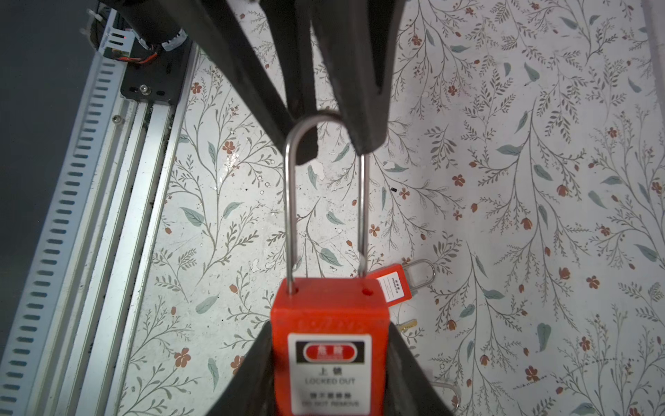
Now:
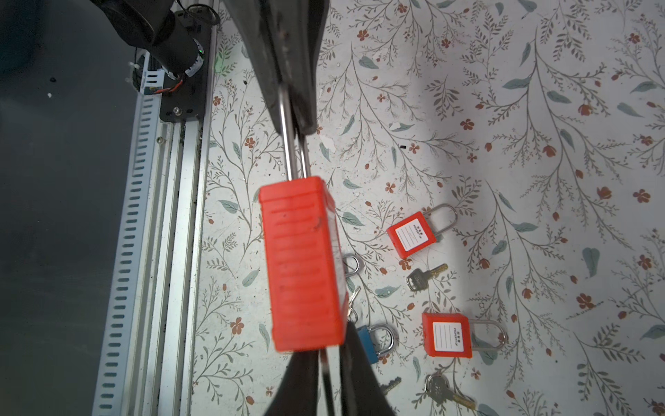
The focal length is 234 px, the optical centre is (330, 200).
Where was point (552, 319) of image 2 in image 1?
[502, 388]
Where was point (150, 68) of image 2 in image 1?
[116, 25]
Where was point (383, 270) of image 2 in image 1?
hidden
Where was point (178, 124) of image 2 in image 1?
[143, 104]
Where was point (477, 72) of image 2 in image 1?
[476, 129]
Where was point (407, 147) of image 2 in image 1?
[398, 190]
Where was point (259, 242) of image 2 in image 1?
[223, 265]
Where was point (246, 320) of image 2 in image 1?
[193, 352]
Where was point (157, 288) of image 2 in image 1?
[87, 300]
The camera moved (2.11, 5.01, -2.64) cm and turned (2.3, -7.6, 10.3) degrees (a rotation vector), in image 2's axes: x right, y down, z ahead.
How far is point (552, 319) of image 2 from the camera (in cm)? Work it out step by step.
Match in image 1: (502, 388)
Lens distortion: small, but non-square pixels can throw off triangulation
Depth ≈ 26.5 cm
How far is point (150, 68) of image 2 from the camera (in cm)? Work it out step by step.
Match in image 1: (116, 25)
Lens distortion: small, but non-square pixels can throw off triangulation
Depth ≈ 40.1 cm
